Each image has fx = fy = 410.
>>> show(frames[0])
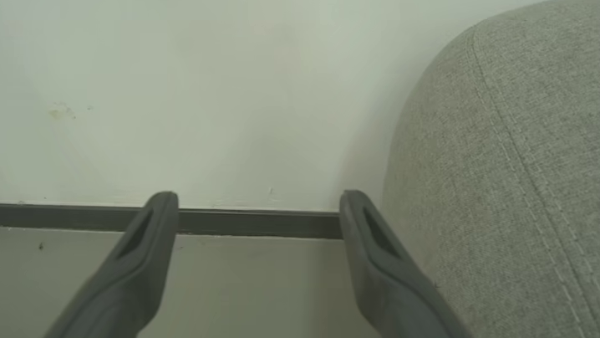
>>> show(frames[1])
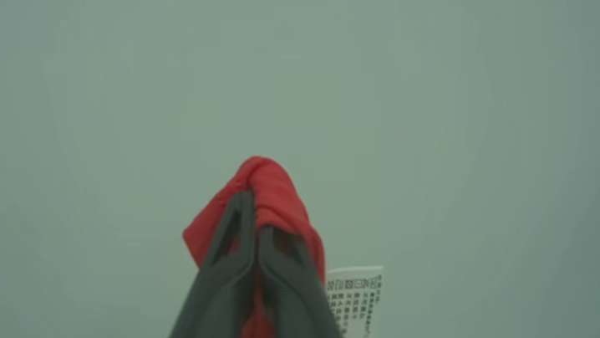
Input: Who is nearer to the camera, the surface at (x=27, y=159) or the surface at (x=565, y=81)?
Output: The surface at (x=27, y=159) is closer.
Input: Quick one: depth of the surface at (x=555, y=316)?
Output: Estimated at 0.490 m.
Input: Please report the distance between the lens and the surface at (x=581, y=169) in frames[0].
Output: It's roughly 0.153 m from the lens.
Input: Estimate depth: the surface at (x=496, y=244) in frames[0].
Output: Estimated at 0.160 m.
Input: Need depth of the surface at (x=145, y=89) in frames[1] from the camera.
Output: It's 0.430 m away.
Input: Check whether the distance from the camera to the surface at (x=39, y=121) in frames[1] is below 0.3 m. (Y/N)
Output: N
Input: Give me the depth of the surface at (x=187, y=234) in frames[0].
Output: That's 0.574 m.
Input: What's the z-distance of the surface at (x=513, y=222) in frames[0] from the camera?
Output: It's about 0.158 m away.
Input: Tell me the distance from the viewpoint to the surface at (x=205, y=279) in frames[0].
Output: About 0.521 m from the camera.
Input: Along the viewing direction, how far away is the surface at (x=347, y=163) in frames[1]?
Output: Maybe 0.449 m.
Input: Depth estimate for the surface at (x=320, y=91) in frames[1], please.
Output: It's about 0.441 m away.
